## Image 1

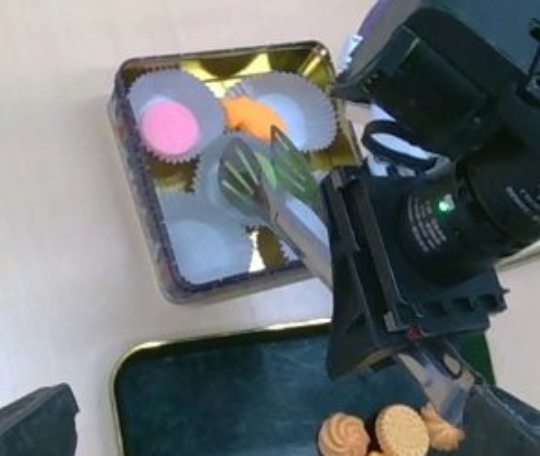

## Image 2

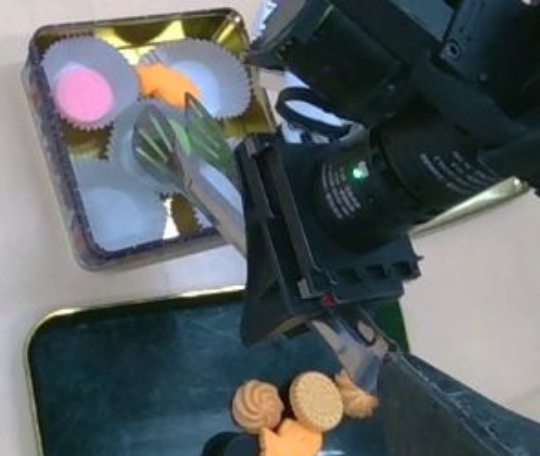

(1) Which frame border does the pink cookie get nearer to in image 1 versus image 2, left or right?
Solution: right
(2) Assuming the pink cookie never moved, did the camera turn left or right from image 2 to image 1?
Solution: left
